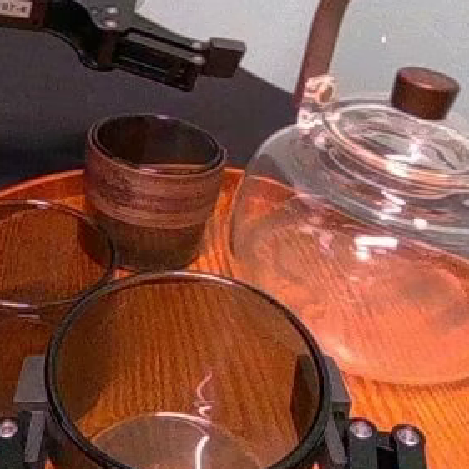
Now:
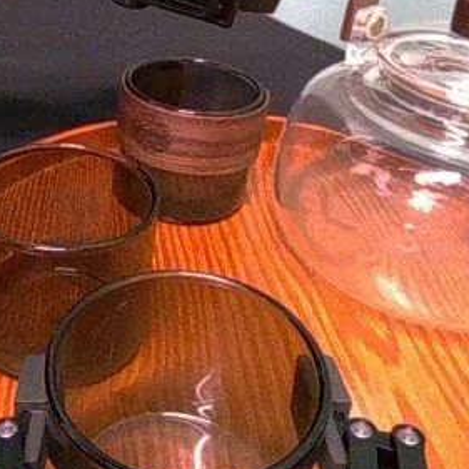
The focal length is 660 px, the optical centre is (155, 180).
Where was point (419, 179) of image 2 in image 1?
[358, 242]
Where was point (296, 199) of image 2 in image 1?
[250, 250]
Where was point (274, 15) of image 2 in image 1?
[240, 64]
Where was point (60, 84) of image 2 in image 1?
[31, 129]
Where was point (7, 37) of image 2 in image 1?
out of view
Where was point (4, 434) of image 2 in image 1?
on the gripper
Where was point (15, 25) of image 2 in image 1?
out of view
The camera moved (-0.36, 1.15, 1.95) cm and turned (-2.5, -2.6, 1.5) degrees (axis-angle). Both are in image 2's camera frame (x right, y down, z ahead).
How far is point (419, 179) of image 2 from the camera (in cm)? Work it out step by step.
Match in image 1: (358, 242)
Lens distortion: small
With the camera's turn undone = (358, 242) rotated by (2.5, 2.6, -1.5) degrees = (392, 208)
Shift in y = 208 - 179 = 29 px
Pixels from centre = 208 - 180 = 28 px
Depth = (focal length * move down - pixels from centre * move ahead) / shift = (660 * 1.15 - 28 * 1.95) / 29 = (759 - 54.6) / 29 = 704.4 / 29 = 24.3 cm
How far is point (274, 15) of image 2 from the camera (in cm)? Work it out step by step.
Match in image 1: (240, 64)
Lens distortion: small
With the camera's turn undone = (240, 64) rotated by (2.5, 2.6, -1.5) degrees = (268, 31)
Shift in y = 31 - 15 = 16 px
Pixels from centre = 31 - 180 = -149 px
Depth = (focal length * move down - pixels from centre * move ahead) / shift = (660 * 1.15 - (-149) * 1.95) / 16 = (759 - (-290.55)) / 16 = 1049.55 / 16 = 65.6 cm
